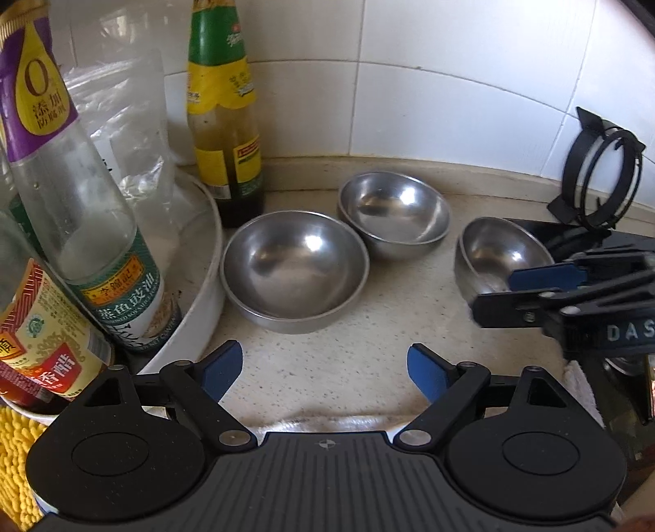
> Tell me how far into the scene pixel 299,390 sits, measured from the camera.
Around 224 millimeters.
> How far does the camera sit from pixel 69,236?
118 millimeters from the camera.
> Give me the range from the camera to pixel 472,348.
The depth is 252 millimeters.
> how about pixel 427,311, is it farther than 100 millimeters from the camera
Yes
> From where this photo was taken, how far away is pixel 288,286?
256 millimeters, roughly.
